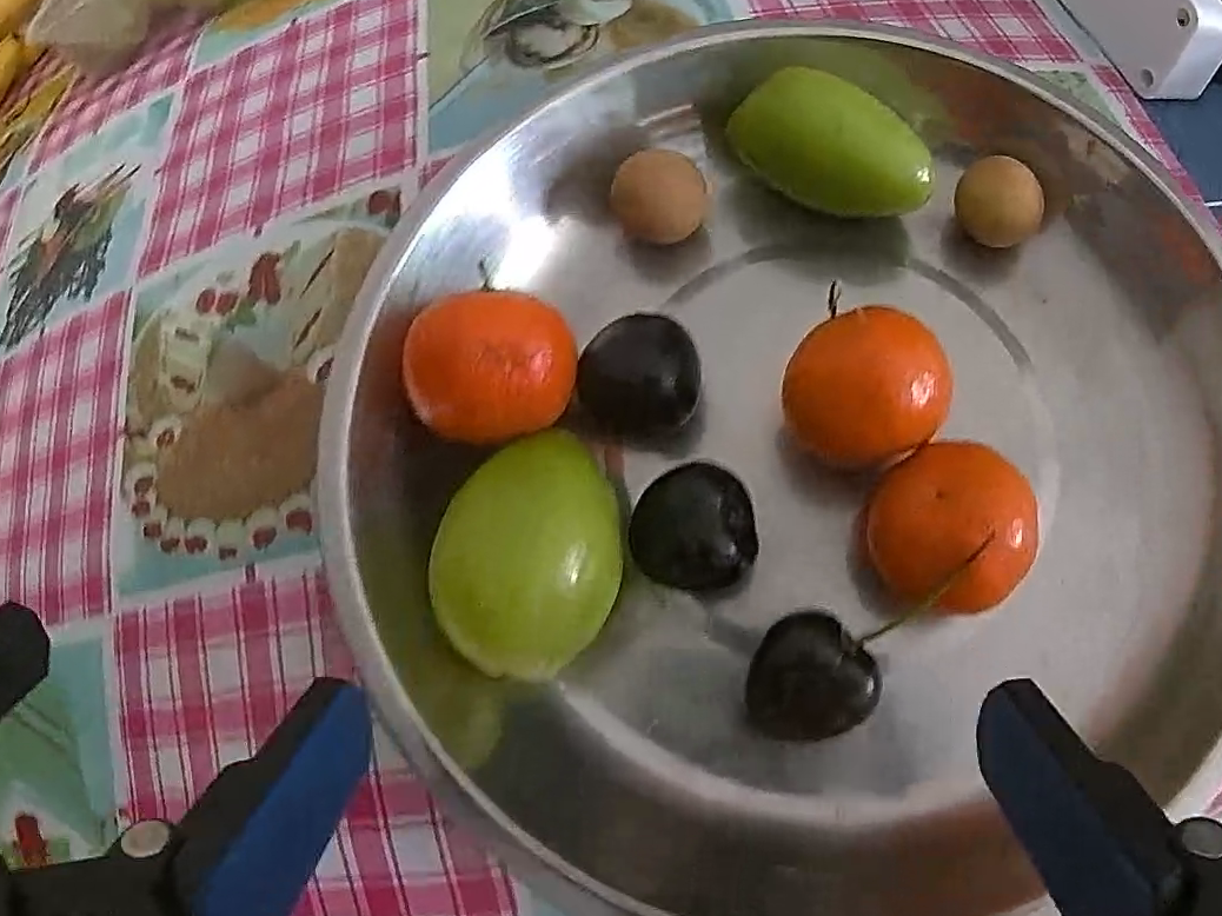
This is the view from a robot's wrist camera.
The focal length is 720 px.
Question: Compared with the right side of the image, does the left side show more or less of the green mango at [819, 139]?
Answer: less

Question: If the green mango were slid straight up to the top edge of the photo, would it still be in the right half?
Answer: yes

